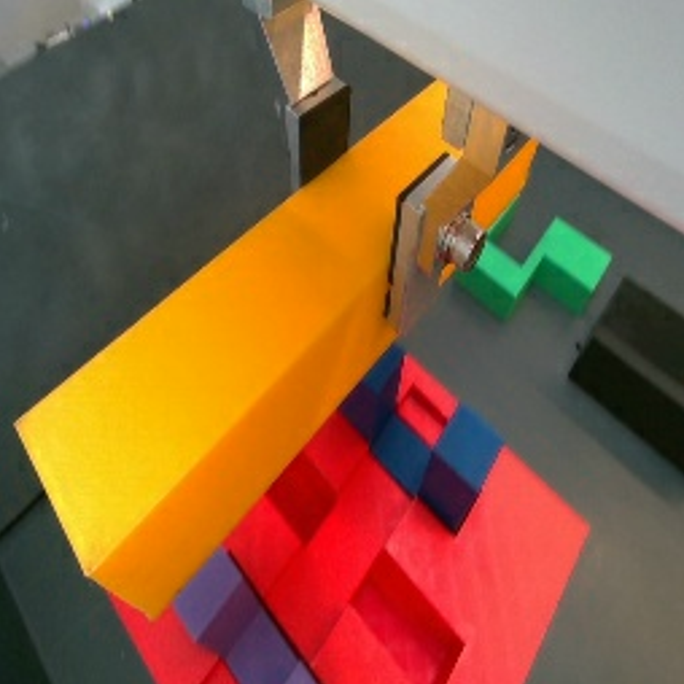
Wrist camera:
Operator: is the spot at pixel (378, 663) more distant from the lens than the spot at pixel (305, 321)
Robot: yes
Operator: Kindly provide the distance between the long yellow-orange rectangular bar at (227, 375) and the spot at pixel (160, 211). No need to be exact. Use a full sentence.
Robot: distance from the long yellow-orange rectangular bar at (227, 375) to the spot at pixel (160, 211) is roughly 300 mm
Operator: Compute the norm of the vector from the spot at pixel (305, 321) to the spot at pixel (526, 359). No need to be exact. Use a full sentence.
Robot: The segment joining the spot at pixel (305, 321) and the spot at pixel (526, 359) has a length of 326 mm.
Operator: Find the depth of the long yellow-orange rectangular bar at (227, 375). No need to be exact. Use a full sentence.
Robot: From the lens, the long yellow-orange rectangular bar at (227, 375) is about 117 mm away.
